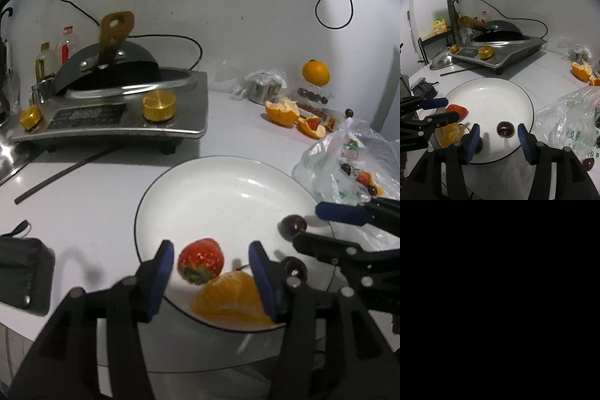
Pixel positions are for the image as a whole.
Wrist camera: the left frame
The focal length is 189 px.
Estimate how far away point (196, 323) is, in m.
0.12
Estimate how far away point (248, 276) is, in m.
0.12
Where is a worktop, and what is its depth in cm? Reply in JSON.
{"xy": [87, 200], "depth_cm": 18.7}
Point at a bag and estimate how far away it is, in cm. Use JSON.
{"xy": [362, 172], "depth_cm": 28.7}
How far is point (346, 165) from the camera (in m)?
0.29
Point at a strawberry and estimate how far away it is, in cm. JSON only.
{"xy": [200, 260], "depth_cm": 12.0}
